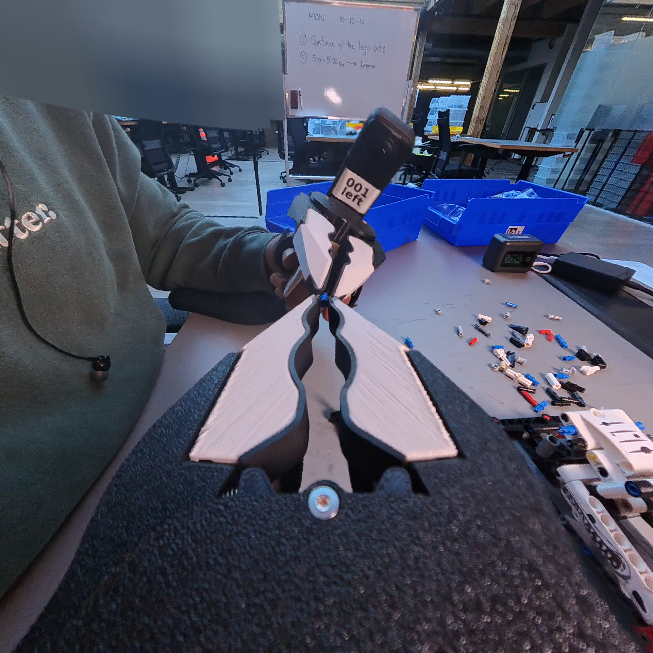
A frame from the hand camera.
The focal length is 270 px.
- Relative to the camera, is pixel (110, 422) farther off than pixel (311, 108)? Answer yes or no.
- No
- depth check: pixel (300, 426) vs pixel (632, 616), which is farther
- Pixel (632, 616)
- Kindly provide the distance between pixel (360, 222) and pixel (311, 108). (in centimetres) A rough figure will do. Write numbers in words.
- Two hundred thirty-nine centimetres
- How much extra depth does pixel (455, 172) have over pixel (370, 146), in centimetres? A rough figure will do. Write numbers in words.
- Two hundred eighty-nine centimetres
